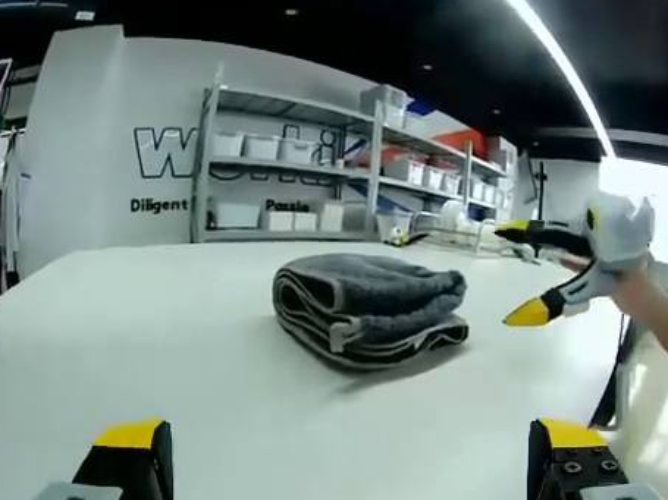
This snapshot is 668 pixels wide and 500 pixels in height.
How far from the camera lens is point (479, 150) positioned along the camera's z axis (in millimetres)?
4946

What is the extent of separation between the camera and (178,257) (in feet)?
2.618

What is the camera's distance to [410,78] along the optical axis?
3388 mm

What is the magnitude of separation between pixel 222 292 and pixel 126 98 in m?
2.678

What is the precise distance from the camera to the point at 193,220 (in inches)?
100.61

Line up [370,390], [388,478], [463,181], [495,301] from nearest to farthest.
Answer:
[388,478] → [370,390] → [495,301] → [463,181]

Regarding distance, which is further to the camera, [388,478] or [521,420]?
[521,420]

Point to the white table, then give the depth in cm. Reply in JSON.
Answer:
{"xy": [93, 364], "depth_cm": 20.7}

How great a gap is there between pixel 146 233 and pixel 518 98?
15.931ft

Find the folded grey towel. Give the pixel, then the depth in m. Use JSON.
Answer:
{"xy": [369, 310], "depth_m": 0.253}

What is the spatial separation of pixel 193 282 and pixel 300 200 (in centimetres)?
270.5

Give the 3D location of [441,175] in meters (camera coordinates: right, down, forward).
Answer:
(1.249, -0.912, 3.463)

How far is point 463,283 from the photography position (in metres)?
0.319

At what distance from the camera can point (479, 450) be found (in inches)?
5.88

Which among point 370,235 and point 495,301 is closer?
point 495,301

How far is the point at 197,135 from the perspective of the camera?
2.496m

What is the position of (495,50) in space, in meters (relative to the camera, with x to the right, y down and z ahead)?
(1.690, -2.258, 2.541)

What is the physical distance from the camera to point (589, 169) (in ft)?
14.931

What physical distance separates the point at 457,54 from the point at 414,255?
9.669 ft
